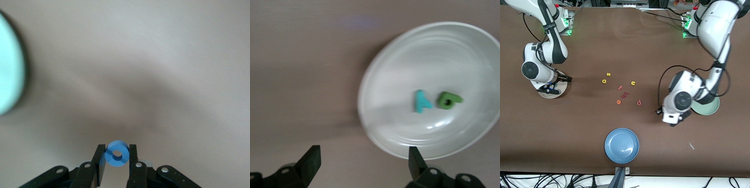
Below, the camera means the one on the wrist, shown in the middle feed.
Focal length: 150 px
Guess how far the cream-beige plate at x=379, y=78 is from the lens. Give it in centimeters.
20.2 centimeters.
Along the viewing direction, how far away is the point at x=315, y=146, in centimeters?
14.3 centimeters.
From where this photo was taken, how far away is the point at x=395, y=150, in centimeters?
24.2 centimeters.
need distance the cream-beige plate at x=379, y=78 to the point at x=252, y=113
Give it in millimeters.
195 millimeters.
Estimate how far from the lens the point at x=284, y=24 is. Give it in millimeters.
177 millimeters.
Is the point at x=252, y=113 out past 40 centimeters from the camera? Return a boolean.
False
